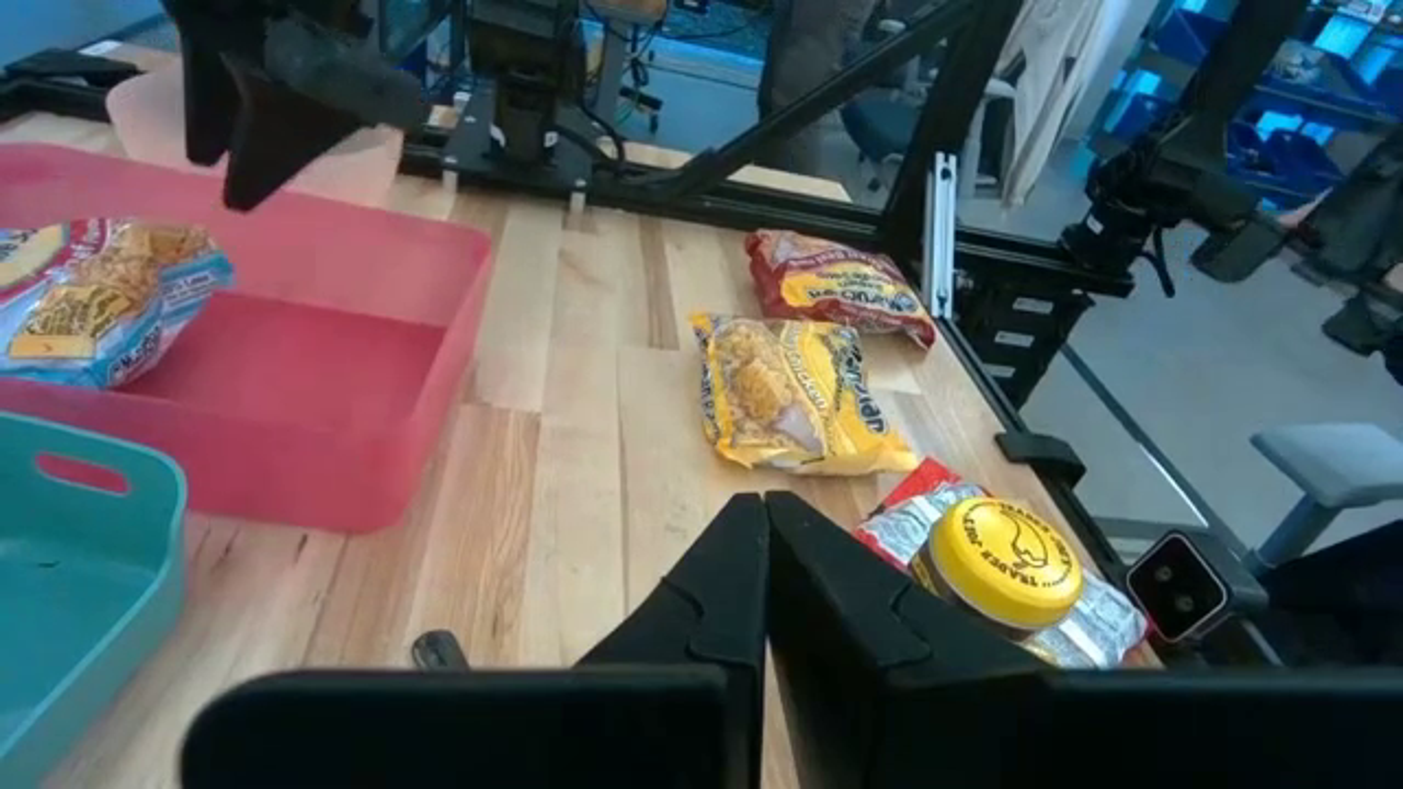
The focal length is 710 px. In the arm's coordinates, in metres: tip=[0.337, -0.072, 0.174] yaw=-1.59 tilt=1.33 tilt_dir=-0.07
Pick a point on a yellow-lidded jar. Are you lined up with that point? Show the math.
Yellow-lidded jar: at (996, 559)
Where the gripper would land, going straight down: below the image
Error right in the image ≈ 0.101 m
Error up in the image ≈ 0.082 m
Image right, in the arm's axes = (cos(yaw), sin(yaw)) = (cos(-1.59), sin(-1.59)) = (-0.019, -1.000)
Image up, in the arm's axes = (-sin(yaw), cos(yaw)) = (1.000, -0.019)
Move = error right × image right + error up × image up = 0.101 × (-0.019, -1.000) + 0.082 × (1.000, -0.019) = (0.080, -0.103) m
Goal = tip + move = (0.337, -0.072) + (0.080, -0.103) = (0.417, -0.175) m
Distance to move = √(0.080² + (-0.103)²) = 0.130 m
Lined up (within 0.02 m)? 0.130 ≥ 0.02, so no
